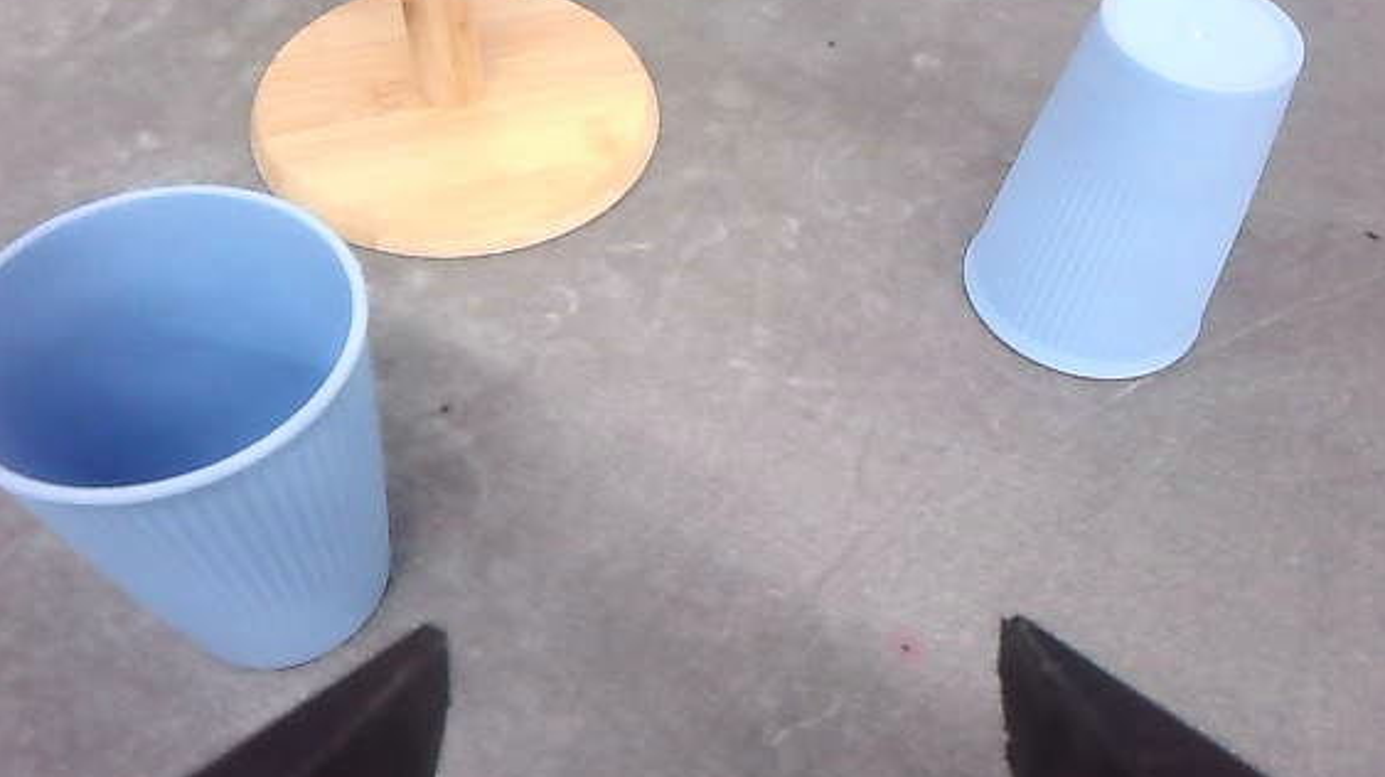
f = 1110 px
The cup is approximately 109 mm in width.
